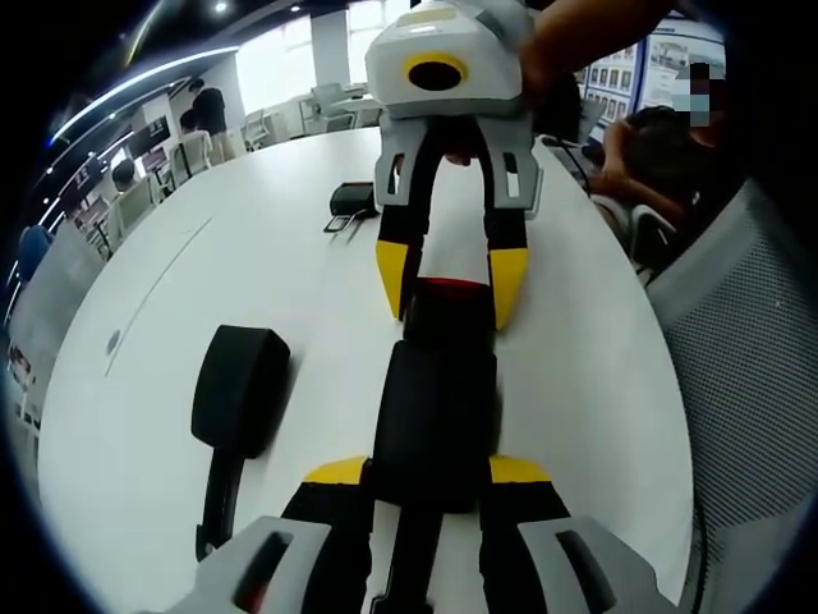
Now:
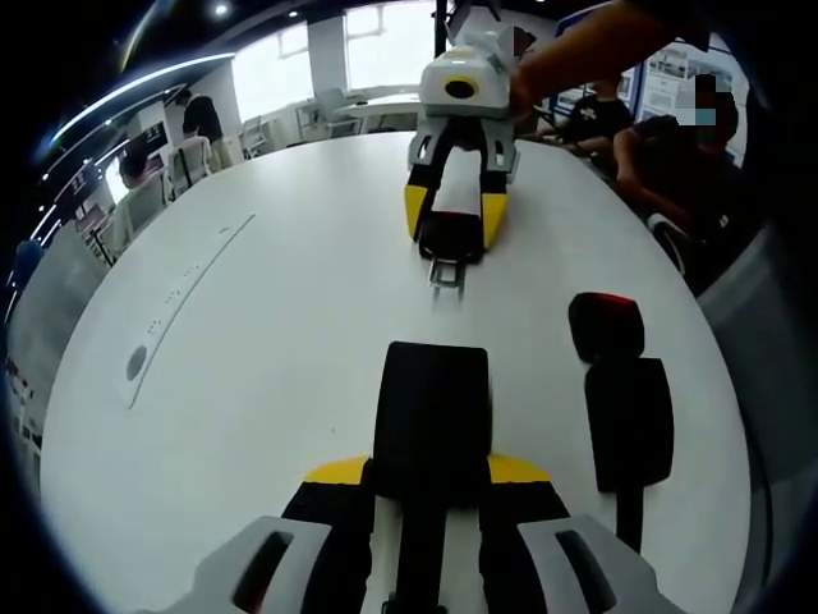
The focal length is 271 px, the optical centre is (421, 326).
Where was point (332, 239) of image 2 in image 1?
[254, 234]
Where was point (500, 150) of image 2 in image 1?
moved
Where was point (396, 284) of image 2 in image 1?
[279, 270]
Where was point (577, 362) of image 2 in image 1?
hidden
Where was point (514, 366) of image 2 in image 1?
[338, 342]
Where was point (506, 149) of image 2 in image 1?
moved
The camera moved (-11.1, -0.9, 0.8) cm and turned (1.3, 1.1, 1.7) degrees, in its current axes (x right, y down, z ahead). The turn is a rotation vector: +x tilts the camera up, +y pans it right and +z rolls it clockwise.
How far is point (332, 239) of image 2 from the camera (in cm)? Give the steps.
Same point in image 1: (254, 234)
Lens distortion: too large to triangulate
Estimated depth ≈ 24.1 cm
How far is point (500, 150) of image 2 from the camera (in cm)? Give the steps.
Same point in image 1: it moved, so can't triangulate
Estimated depth ≈ 19.8 cm
